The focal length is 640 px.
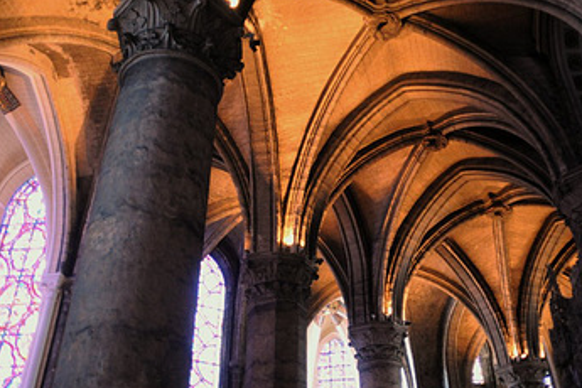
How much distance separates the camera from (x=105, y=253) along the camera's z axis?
13.0 feet

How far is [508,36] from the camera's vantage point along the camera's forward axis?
34.7ft

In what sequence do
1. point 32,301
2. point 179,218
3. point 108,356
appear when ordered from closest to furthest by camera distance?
point 108,356 < point 179,218 < point 32,301

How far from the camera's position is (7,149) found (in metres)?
14.6

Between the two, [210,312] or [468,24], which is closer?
[468,24]

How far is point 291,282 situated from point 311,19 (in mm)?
4098

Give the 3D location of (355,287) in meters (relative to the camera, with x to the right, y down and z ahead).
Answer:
(1.35, 1.95, 13.50)

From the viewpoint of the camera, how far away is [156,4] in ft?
17.1

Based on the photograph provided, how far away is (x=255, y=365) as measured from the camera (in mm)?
8999

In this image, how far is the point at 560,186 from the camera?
9.05 metres

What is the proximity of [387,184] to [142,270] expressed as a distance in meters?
10.2

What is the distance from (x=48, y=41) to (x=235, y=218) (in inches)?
246

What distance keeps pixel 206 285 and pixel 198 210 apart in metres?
11.5

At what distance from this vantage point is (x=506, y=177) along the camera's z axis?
1313cm

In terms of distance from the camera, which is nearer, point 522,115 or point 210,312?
point 522,115

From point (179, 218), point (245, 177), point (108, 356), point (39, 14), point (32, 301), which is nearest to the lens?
point (108, 356)

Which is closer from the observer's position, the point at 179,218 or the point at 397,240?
the point at 179,218

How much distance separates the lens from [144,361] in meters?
3.70

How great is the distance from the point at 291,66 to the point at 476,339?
12983 millimetres

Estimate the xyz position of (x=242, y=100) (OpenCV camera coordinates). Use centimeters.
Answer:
(-80, -156, 1071)

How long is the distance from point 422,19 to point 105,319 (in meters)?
8.10

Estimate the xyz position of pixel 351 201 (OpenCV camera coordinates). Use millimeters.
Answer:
(1334, 158, 13968)

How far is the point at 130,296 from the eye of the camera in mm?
3831
